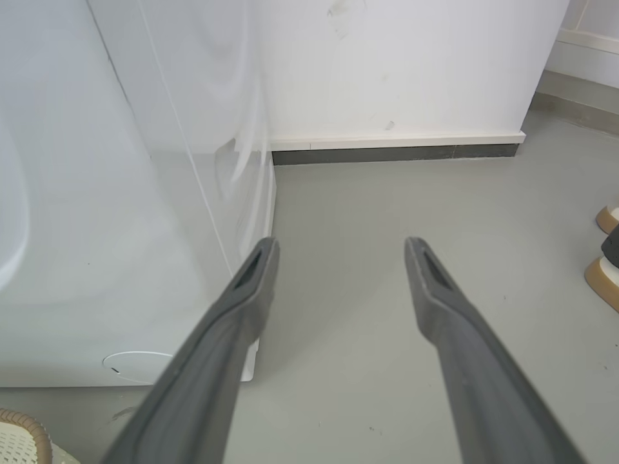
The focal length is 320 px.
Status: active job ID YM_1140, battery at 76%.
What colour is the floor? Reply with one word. Grey
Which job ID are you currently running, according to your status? Job ID YM_1140
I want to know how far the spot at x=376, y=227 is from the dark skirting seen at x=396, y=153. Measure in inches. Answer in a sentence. Measured point to point, the spot at x=376, y=227 and the dark skirting seen at x=396, y=153 are 10.9 inches apart.
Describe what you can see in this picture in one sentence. Two grey gripper fingers reach over a smooth grey floor beside a glossy white appliance-like object, with a white wall or panel behind and part of a woven-looking item at the lower left.
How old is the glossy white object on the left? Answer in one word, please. Unknown
